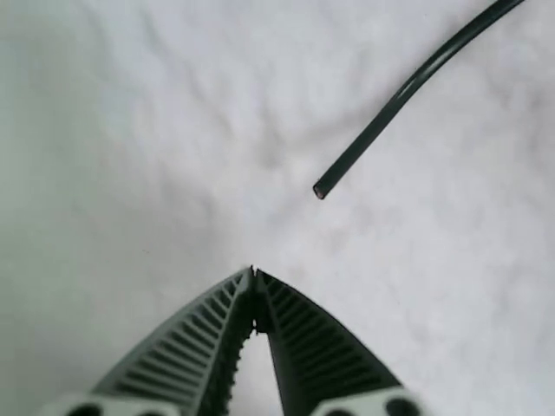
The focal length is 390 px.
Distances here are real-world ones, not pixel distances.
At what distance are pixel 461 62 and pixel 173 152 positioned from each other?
95 millimetres

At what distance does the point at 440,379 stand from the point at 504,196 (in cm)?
6.8

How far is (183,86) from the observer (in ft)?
0.423

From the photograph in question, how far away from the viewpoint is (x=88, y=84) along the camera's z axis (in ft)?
0.432

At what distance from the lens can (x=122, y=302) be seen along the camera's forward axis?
0.482 feet

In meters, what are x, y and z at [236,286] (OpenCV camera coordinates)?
(-0.009, 0.024, 0.114)

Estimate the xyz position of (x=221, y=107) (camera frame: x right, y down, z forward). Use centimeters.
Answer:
(-1.5, -3.2, 12.9)

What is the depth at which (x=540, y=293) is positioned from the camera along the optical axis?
0.432ft

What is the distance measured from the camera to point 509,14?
0.116 metres

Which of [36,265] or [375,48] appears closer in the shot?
[375,48]

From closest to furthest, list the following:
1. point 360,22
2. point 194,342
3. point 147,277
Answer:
point 194,342 → point 360,22 → point 147,277

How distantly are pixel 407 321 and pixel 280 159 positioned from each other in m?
0.071

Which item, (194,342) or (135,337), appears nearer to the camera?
(194,342)

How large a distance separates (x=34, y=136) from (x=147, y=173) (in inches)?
1.64

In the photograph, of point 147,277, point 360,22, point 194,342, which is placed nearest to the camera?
point 194,342

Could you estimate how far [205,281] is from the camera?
0.466ft

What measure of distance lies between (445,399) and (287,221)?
0.087 m

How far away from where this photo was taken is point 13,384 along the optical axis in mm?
159

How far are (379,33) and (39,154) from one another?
0.120 m

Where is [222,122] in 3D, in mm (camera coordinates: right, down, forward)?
(-15, -27, 130)

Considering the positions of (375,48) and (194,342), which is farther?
(375,48)

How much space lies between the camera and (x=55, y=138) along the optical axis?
137 mm

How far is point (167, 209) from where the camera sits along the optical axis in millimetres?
138
